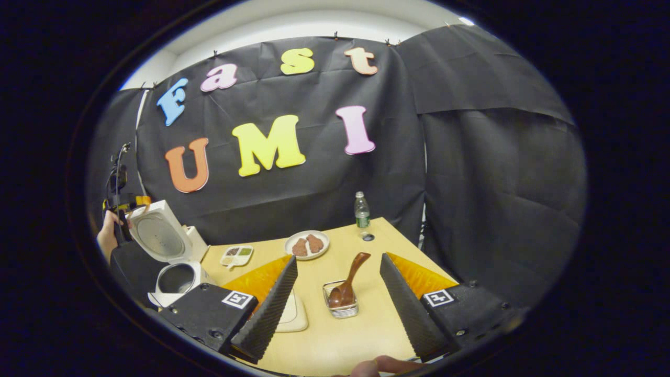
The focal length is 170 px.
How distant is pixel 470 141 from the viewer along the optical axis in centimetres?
58.7

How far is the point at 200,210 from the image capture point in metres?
0.707

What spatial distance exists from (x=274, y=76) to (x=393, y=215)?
1.209 meters

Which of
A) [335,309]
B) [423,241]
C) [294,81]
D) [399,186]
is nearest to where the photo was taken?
[335,309]

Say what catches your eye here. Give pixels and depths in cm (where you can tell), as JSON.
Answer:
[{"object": "bottle", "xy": [361, 210], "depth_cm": 67.5}, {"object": "rice cooker", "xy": [175, 277]}, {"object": "divided dish", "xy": [236, 255], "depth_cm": 62.4}, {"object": "chopstick holder", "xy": [345, 313], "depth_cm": 31.8}, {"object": "wooden spoon", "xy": [349, 280], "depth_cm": 34.8}, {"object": "plate", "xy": [306, 244], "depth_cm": 70.3}]

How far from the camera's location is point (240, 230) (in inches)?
31.52

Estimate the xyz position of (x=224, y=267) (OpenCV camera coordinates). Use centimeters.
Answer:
(-49.7, 37.8, 54.0)

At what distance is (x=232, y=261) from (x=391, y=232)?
737 millimetres

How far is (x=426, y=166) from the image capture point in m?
0.968

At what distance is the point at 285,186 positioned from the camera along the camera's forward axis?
835 millimetres

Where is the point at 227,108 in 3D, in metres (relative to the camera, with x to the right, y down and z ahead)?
(-0.595, -0.520, 0.655)

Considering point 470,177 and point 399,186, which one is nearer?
point 470,177

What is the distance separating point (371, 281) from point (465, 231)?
676mm

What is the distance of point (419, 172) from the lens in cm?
98.2

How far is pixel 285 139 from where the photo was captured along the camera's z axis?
2.622 feet

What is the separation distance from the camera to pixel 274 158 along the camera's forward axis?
80.4 cm

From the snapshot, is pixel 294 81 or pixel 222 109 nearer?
pixel 222 109

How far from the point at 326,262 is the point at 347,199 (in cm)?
43.9
